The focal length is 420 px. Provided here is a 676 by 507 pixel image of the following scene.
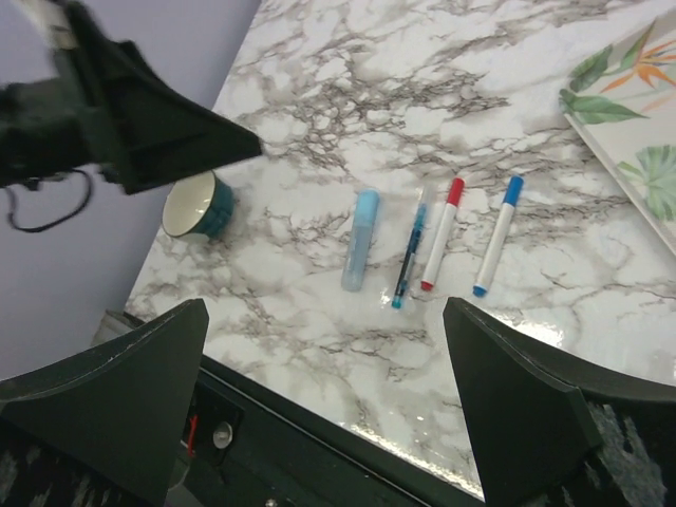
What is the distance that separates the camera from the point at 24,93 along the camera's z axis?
9.87 inches

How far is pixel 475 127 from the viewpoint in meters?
0.454

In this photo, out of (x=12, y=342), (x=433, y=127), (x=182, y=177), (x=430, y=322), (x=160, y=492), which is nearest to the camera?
(x=160, y=492)

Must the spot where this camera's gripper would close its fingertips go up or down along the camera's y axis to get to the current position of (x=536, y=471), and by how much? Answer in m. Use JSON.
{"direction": "down", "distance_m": 0.023}

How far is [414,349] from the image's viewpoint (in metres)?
0.407

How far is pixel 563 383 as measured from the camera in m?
0.074

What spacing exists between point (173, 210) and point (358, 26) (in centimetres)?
39.4

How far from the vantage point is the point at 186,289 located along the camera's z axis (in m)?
0.631

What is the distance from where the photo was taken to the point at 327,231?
51.8cm

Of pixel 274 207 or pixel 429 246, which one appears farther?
pixel 274 207

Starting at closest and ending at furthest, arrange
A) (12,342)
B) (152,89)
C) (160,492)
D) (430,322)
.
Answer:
(160,492)
(152,89)
(430,322)
(12,342)

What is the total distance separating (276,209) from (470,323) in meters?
0.489

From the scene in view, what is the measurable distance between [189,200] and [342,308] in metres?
0.296

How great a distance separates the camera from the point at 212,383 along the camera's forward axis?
0.532m

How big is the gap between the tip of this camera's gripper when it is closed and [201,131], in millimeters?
161

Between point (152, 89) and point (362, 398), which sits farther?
point (362, 398)

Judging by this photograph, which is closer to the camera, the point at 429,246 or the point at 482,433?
the point at 482,433

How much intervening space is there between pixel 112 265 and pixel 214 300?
26.4cm

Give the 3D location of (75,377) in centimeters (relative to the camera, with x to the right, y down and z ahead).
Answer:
(-5.3, 2.4, 8.2)

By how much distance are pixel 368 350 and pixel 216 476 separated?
0.239 metres

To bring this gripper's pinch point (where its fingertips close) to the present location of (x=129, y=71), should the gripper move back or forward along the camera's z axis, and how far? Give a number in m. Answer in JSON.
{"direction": "forward", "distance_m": 0.073}

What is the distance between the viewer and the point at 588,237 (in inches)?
14.01

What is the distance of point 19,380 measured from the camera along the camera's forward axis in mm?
83

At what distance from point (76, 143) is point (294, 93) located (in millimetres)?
453

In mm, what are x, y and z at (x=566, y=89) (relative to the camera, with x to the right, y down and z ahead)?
(218, -161, 396)

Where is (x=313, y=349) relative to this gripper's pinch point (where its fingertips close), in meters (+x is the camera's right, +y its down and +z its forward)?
(-0.025, 0.086, 0.321)

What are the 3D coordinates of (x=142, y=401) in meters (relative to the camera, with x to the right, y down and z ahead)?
(-0.049, 0.036, 0.101)
